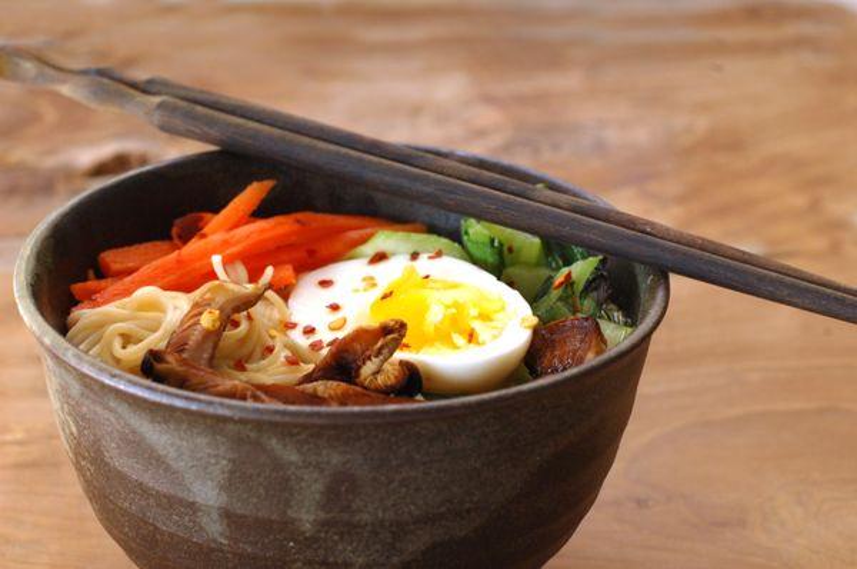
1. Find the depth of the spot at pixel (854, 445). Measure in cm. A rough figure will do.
The camera's distance to the spot at pixel (854, 445) comes out to 53 centimetres.
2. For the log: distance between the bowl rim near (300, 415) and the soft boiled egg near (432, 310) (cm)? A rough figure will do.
Between the bowl rim near (300, 415) and the soft boiled egg near (432, 310), the distance is 9 centimetres.
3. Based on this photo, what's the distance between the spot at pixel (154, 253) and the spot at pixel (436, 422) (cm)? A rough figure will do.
The straight-line distance between the spot at pixel (154, 253) and the spot at pixel (436, 422) is 13 centimetres.
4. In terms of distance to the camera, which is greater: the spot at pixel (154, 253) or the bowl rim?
Measured from the camera, the farther of the spot at pixel (154, 253) and the bowl rim is the spot at pixel (154, 253).
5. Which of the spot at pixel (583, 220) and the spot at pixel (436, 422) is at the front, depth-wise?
In this photo, of the spot at pixel (583, 220) and the spot at pixel (436, 422), the one closer to the camera is the spot at pixel (436, 422).
